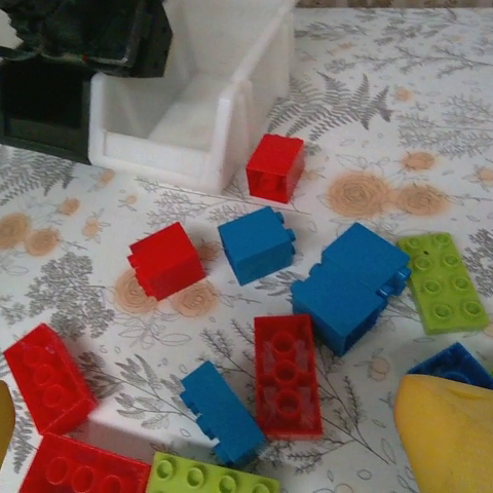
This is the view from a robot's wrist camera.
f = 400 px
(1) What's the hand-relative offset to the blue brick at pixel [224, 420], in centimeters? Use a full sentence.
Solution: The end effector reaches the blue brick at pixel [224, 420] with its fingertips after moving 1 centimeter to the right, 9 centimeters down and 7 centimeters forward.
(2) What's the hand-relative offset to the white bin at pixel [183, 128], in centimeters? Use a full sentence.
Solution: The end effector reaches the white bin at pixel [183, 128] with its fingertips after moving 1 centimeter to the left, 1 centimeter up and 32 centimeters forward.
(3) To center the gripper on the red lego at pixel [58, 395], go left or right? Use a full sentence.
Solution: For alignment with the red lego at pixel [58, 395], the direction of travel is left.
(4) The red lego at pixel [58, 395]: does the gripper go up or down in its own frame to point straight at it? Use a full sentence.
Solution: In the tool frame, the vertical direction toward the red lego at pixel [58, 395] is down.
